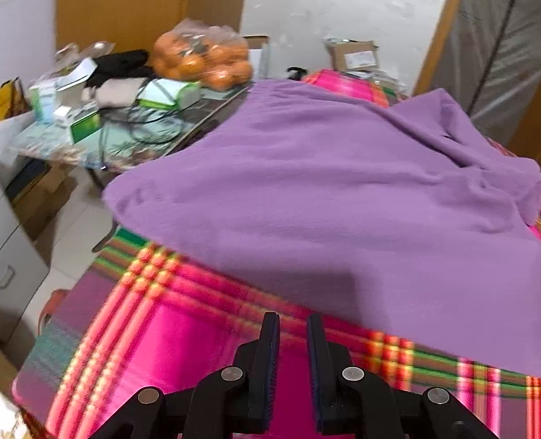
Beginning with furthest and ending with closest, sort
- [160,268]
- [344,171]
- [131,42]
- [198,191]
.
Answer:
[131,42] > [344,171] > [198,191] > [160,268]

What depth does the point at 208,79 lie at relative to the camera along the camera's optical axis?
0.688m

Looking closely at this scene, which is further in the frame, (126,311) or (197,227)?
(197,227)

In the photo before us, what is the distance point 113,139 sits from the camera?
0.490 m

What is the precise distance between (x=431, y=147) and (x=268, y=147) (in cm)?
24.8

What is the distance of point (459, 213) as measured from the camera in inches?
8.09

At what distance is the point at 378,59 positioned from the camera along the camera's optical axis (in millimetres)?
1129

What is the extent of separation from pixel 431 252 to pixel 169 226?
0.599 ft

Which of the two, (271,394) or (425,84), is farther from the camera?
(425,84)

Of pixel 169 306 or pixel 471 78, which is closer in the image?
pixel 169 306

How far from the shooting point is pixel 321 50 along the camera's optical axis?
3.909 ft

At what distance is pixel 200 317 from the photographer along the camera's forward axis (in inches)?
5.25

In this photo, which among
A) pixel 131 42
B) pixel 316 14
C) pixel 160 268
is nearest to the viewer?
pixel 160 268

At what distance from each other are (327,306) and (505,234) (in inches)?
8.24

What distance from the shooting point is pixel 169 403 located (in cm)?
6.5

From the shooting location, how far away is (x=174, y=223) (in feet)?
0.536

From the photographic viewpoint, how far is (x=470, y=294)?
0.502 ft

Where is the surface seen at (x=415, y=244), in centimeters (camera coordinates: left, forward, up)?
(-10.6, 17.9, -1.6)

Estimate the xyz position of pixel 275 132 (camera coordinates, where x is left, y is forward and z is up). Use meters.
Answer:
(-0.004, 0.251, 0.083)

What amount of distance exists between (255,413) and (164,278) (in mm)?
105

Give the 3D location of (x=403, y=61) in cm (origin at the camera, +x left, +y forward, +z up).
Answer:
(-63.2, 108.7, 81.2)

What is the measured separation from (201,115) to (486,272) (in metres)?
0.610

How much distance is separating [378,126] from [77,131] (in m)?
0.584
